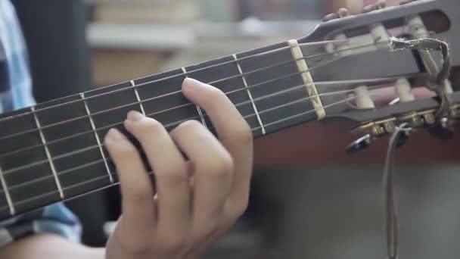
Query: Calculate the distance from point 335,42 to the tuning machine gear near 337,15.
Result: 2 centimeters
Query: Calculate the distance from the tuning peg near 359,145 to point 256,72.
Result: 8 centimeters
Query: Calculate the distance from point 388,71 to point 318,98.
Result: 5 centimeters
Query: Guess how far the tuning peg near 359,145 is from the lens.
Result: 57 centimeters
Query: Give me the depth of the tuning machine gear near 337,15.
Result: 57 centimeters
